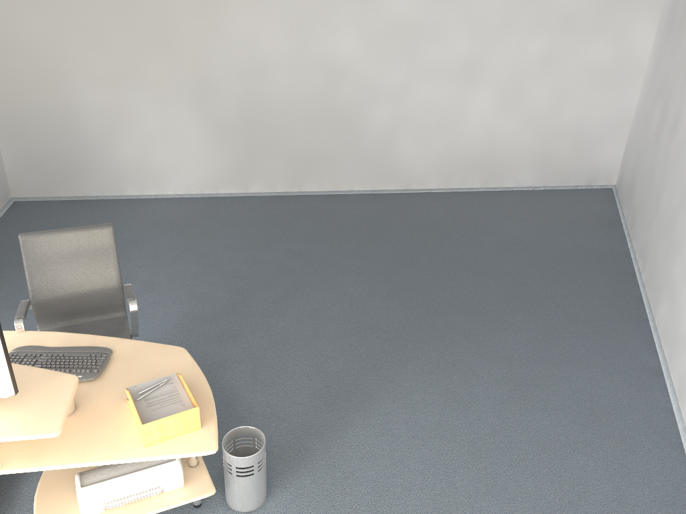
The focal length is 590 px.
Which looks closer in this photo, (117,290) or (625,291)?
(117,290)

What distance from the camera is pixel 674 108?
5200 millimetres

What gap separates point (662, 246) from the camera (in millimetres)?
4773

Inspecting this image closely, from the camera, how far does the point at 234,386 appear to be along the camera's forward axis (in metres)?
3.77

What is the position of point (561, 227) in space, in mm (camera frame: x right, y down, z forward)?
(2286, -305, 6228)

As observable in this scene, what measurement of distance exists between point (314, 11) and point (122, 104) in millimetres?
2146

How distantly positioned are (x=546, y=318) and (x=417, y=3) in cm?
347

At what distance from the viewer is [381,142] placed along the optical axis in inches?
262

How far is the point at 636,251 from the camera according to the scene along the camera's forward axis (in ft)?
18.6

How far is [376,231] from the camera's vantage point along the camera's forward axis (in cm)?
596

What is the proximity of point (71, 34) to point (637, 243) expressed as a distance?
5.75m

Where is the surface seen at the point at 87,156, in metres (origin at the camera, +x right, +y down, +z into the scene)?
(-2.67, -1.05, 6.20)

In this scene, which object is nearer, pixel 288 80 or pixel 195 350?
pixel 195 350

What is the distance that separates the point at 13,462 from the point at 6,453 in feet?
0.22

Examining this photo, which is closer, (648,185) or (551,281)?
(551,281)

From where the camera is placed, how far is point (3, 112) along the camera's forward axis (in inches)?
231

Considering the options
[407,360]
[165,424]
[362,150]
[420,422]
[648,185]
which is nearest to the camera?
[165,424]

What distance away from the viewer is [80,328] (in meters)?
3.42

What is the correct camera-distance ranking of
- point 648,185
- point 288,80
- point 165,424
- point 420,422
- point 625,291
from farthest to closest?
point 288,80 → point 648,185 → point 625,291 → point 420,422 → point 165,424

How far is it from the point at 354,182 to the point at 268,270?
6.89 feet

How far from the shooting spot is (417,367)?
4020mm

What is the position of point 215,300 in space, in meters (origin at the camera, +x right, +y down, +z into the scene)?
(-1.00, 0.34, 4.68)

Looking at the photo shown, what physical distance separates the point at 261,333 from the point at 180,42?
324cm
